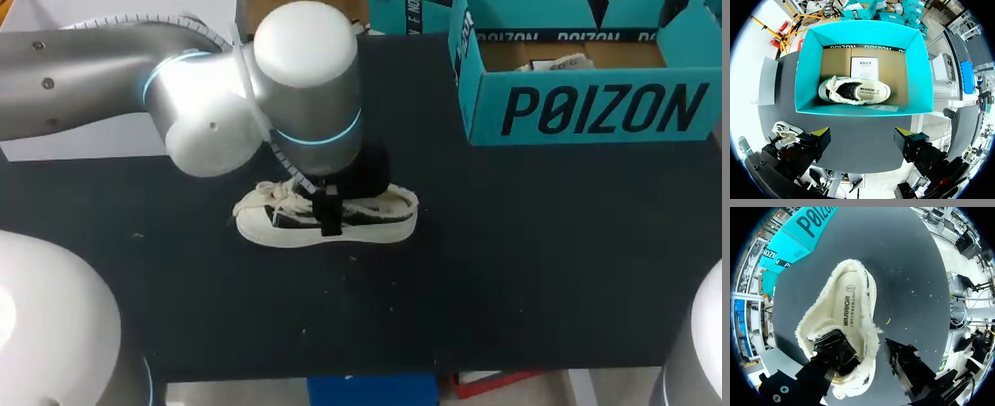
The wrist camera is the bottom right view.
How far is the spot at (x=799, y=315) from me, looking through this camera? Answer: 199 millimeters
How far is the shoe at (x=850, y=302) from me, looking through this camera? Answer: 126 millimeters
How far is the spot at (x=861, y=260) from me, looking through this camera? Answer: 168 millimeters
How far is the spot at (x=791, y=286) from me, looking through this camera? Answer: 215 millimeters
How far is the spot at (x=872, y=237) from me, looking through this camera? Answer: 165 millimeters
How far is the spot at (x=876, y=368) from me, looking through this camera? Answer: 155 millimeters
